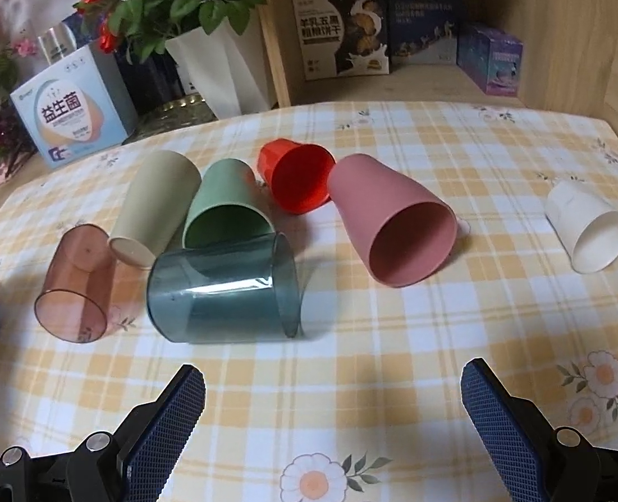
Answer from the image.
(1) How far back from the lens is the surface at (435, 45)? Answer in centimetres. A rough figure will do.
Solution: 63 cm
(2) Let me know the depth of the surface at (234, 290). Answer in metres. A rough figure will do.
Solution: 0.20 m
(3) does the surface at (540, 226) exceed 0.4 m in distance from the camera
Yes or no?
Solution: no
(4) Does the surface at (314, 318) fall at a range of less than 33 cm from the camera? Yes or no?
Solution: yes
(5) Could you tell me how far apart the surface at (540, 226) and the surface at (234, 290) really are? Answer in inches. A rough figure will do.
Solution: 11 in
